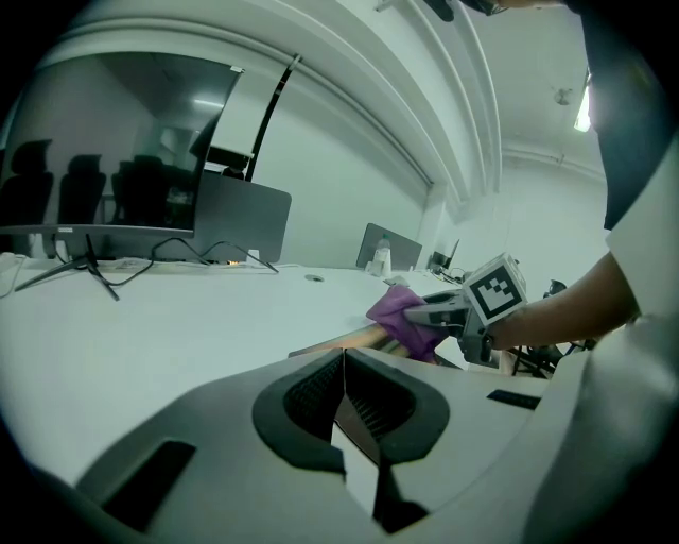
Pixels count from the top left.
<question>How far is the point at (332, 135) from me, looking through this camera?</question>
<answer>73.9cm</answer>
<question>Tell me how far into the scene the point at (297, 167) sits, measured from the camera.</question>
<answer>70.1cm</answer>
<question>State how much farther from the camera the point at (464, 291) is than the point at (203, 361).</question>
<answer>9.3cm</answer>
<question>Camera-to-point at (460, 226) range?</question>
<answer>208.0cm</answer>
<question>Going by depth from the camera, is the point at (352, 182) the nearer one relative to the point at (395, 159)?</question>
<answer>Yes</answer>
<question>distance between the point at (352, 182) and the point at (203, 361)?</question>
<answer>107.3cm</answer>
